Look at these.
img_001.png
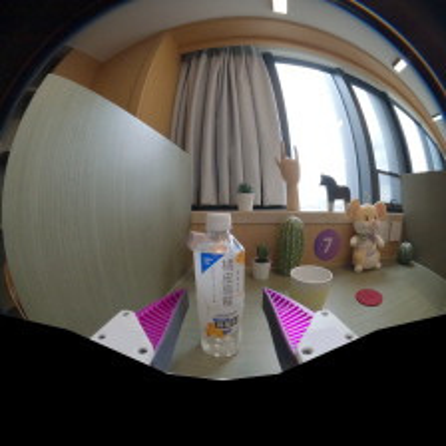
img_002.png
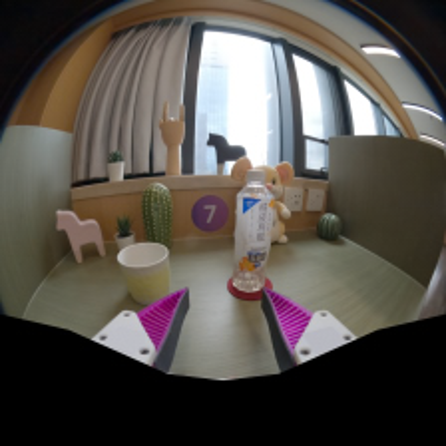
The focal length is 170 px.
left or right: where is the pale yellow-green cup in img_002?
left
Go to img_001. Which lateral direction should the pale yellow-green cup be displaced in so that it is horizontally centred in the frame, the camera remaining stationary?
left
